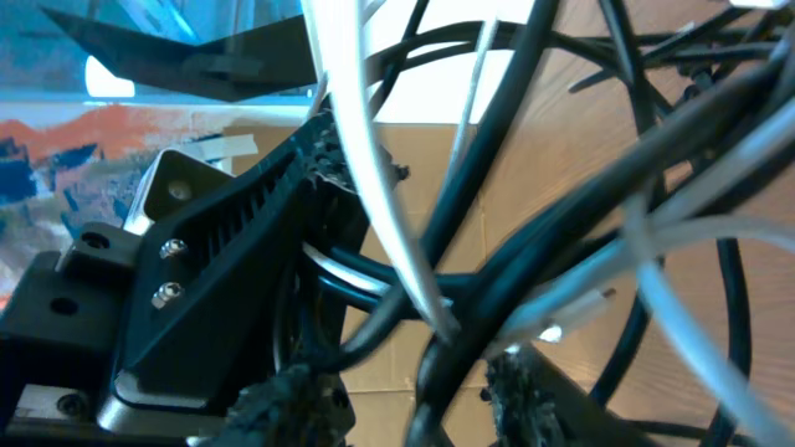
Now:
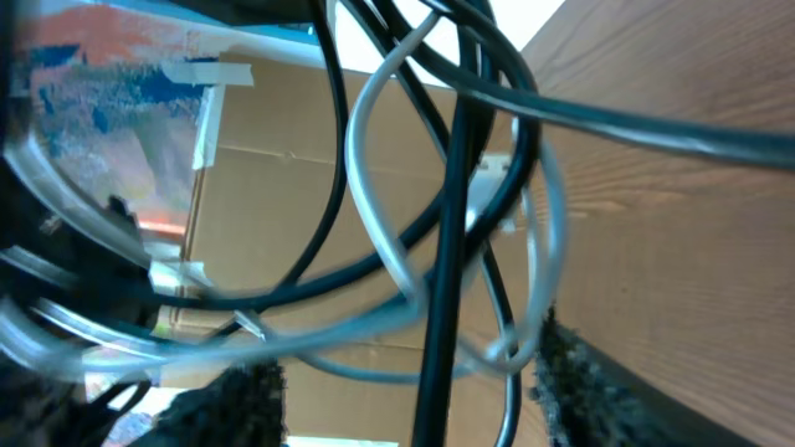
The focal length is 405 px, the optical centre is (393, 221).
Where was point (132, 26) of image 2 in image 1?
[141, 119]
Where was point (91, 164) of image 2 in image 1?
hidden
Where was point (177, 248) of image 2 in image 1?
hidden
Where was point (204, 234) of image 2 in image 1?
hidden
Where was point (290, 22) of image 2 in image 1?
[288, 89]
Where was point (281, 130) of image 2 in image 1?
hidden
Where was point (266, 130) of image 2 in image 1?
hidden
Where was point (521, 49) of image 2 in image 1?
hidden
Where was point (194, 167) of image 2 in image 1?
hidden
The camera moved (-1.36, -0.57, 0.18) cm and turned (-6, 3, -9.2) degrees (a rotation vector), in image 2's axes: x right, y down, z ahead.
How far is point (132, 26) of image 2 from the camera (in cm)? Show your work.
In image 1: (141, 119)
Lens distortion: small
Without the rotation = (141, 119) rotated by (6, -3, 9.2) degrees = (125, 24)
Disparity in x = 125 - 132 = -7 px, too small to triangulate
Depth by eye ≈ 86.5 cm
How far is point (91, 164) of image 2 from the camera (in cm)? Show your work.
In image 1: hidden, so can't triangulate
Depth by eye ≈ 81.9 cm
